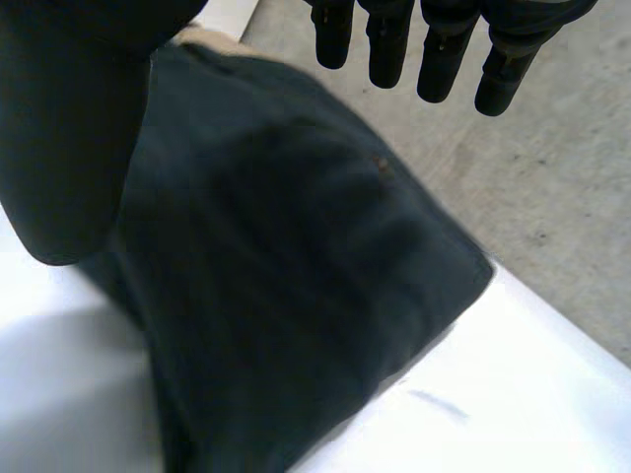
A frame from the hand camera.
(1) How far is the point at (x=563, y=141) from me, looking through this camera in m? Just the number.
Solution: 0.597
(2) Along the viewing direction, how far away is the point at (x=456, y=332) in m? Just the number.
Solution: 0.296
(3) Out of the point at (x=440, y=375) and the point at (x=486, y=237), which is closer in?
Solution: point at (x=440, y=375)
